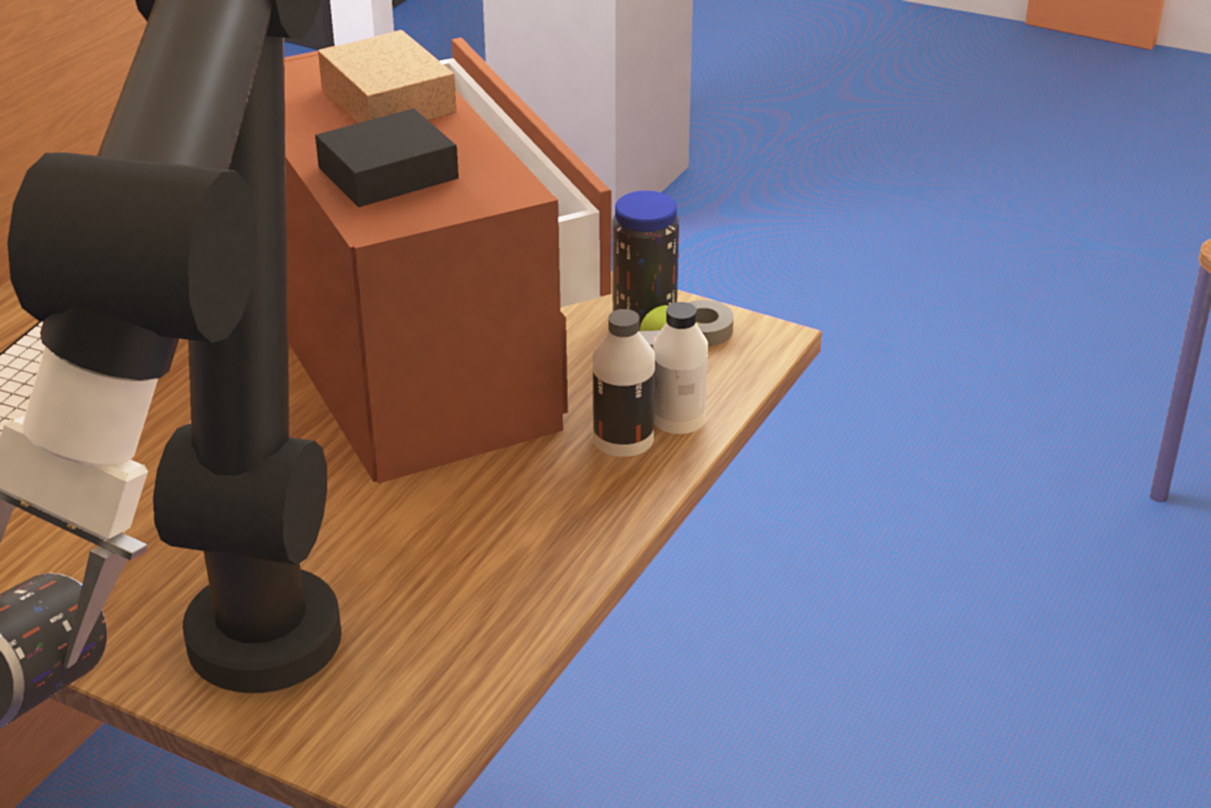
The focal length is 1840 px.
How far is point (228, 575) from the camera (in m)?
1.532
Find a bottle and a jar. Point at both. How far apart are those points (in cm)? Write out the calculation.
Bottle: pixel (680, 372), depth ≈ 182.7 cm
Jar: pixel (644, 252), depth ≈ 196.2 cm
Offset across the image ≈ 13.5 cm
Depth offset = 196.2 − 182.7 = 13.5 cm
Total distance = √(offset across the image² + depth offset²) = √(13.5² + 13.5²) = 19.1 cm
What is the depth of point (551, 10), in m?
3.363
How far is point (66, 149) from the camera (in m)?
2.138
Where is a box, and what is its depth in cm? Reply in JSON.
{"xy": [387, 78], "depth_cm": 183.1}
